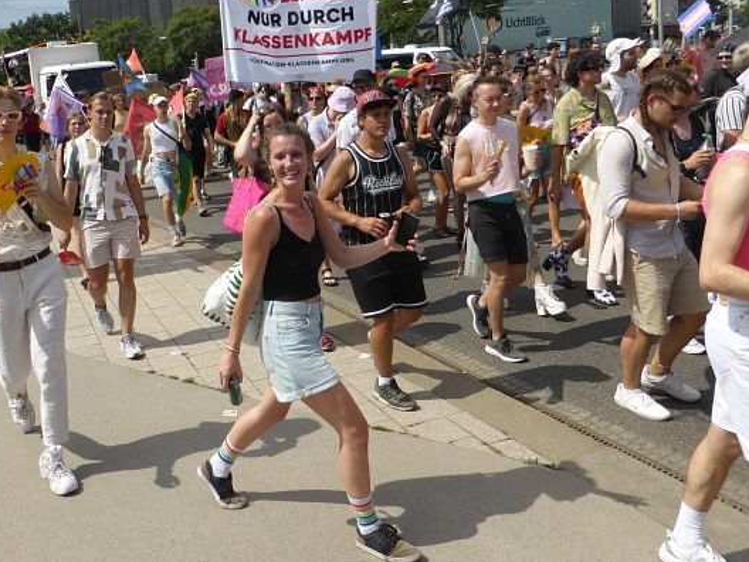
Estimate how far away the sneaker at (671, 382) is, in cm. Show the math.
Edge pixels: (641, 377), (701, 394)
True size across the line of sight ≈ 32.9 cm
Apparent size = √((701 - 641)² + (394 - 377)²) = 62 px
Focal length ≈ 720 px
Depth = focal length × true size / apparent size = 720 × 32.9 / 62 = 382.1 cm
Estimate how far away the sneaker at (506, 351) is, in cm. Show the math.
Edge pixels: (486, 340), (526, 360)
True size across the line of sight ≈ 27.5 cm
Apparent size = √((526 - 486)² + (360 - 340)²) = 45 px
Depth = focal length × true size / apparent size = 720 × 27.5 / 45 = 440.0 cm
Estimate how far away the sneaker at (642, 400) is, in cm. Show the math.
Edge pixels: (615, 389), (670, 418)
True size across the line of sight ≈ 31.3 cm
Apparent size = √((670 - 615)² + (418 - 389)²) = 62 px
Depth = focal length × true size / apparent size = 720 × 31.3 / 62 = 363.5 cm
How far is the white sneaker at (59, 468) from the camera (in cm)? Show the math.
Edge pixels: (44, 447), (67, 496)
True size across the line of sight ≈ 25.9 cm
Apparent size = √((67 - 44)² + (496 - 447)²) = 54 px
Depth = focal length × true size / apparent size = 720 × 25.9 / 54 = 345.3 cm
